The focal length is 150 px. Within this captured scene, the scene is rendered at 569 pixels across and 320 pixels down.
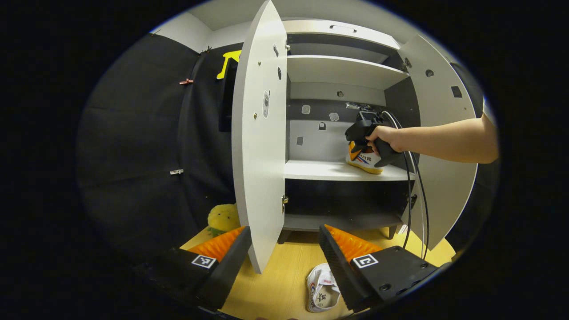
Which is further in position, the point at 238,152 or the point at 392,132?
the point at 392,132

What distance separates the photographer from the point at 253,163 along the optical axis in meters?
0.18

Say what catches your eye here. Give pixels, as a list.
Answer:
- floor (280,275)

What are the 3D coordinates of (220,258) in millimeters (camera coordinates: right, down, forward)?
(-48, 82, 74)

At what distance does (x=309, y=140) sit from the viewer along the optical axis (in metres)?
0.63

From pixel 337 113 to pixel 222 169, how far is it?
75.1cm

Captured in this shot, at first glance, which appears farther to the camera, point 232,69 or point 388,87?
point 388,87

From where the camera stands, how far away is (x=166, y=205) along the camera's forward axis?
641 mm

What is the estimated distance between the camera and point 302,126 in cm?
62.3

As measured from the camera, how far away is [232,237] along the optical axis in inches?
4.43

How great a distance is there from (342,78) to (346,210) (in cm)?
63.8

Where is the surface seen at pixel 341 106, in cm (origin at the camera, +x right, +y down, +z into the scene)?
(26.4, -28.8, 57.9)

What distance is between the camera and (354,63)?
34.9cm

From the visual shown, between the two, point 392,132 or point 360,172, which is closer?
point 392,132

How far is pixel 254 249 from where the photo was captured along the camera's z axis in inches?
7.30

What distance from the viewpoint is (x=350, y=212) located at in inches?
18.43

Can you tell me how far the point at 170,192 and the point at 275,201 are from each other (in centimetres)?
82.5

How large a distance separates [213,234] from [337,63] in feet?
2.92
